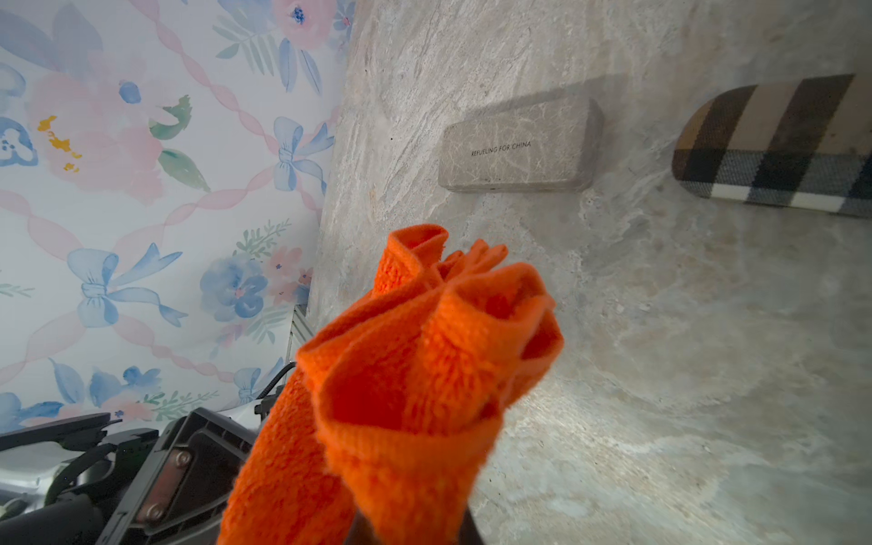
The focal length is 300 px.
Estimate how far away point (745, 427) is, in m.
0.192
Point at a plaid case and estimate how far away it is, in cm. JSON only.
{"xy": [773, 144], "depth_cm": 16.4}
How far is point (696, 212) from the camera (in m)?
0.213
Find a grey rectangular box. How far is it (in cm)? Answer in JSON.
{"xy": [531, 148], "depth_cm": 27.1}
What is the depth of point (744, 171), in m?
0.173
